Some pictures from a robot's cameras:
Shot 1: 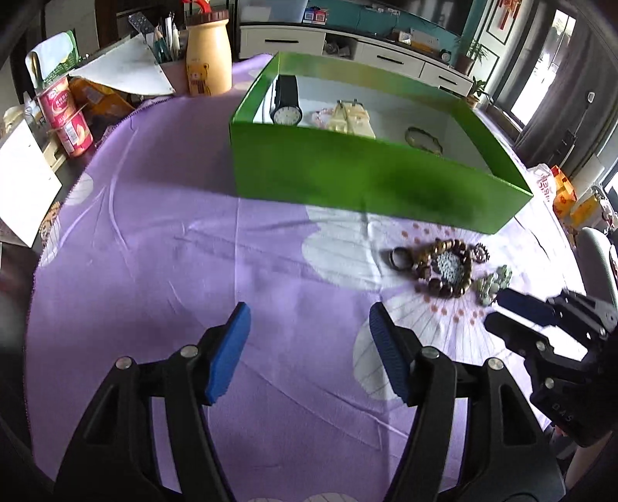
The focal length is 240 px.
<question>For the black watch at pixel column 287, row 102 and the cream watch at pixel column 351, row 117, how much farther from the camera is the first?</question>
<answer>37 mm</answer>
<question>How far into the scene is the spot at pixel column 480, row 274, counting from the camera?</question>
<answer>185 mm</answer>
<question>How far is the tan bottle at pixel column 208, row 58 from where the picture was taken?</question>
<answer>231 mm</answer>
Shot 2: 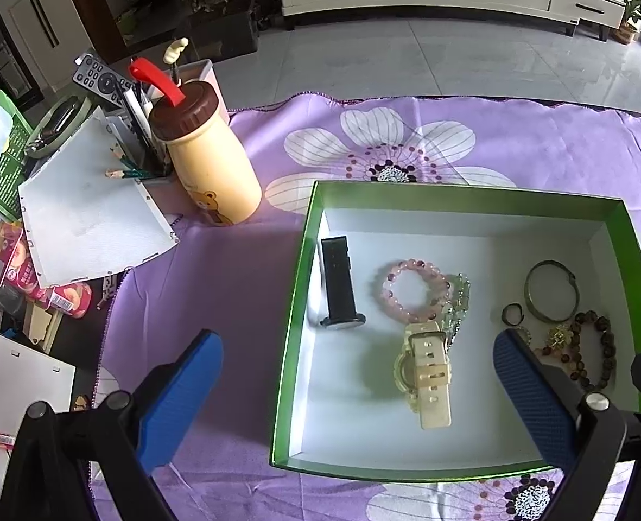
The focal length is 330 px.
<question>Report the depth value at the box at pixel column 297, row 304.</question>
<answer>221 mm</answer>
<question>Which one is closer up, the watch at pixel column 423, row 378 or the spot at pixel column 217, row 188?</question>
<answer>The watch at pixel column 423, row 378</answer>
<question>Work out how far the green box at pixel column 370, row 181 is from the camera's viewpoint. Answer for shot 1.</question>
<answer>166 mm</answer>
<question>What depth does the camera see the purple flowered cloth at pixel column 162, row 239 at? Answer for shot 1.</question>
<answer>158 mm</answer>
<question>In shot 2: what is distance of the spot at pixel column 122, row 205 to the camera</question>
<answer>296 mm</answer>
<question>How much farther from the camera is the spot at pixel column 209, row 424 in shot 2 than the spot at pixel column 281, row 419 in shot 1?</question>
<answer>135 mm</answer>
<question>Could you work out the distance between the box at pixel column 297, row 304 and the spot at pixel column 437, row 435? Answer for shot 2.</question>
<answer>145 mm</answer>
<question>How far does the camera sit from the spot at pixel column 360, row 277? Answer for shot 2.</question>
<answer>288 mm</answer>
